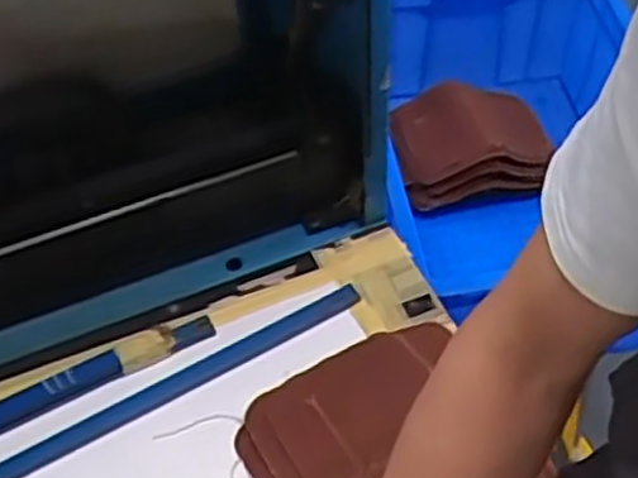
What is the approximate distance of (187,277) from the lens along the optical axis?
0.785m

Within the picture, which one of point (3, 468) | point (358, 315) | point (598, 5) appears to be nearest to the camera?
point (3, 468)

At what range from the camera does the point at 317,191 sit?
2.663 feet

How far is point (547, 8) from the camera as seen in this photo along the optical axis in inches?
45.39

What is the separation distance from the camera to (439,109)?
1148 millimetres

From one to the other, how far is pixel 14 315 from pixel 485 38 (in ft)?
2.385

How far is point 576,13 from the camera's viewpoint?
1.139 m

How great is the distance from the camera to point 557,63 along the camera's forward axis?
1.207m

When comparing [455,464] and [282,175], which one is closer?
[455,464]

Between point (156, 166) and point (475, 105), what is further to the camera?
point (475, 105)

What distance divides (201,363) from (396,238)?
0.215m

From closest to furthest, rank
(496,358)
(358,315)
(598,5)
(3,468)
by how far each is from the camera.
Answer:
(496,358) → (3,468) → (358,315) → (598,5)

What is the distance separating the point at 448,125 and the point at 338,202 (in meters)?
0.353

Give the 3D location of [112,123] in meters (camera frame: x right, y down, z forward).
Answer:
(-0.187, -0.104, 0.800)

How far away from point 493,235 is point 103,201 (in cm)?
56.1

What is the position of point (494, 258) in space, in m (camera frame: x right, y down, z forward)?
(0.220, 0.025, 1.092)

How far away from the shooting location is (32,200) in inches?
28.11

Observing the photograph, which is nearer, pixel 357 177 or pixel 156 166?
pixel 156 166

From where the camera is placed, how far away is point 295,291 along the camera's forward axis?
76.3 cm

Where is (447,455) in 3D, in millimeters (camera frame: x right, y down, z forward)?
(69, 117, 468)

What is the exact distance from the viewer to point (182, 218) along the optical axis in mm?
753

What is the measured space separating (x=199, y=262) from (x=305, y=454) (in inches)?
8.61

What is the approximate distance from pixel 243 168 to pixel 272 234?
92 millimetres
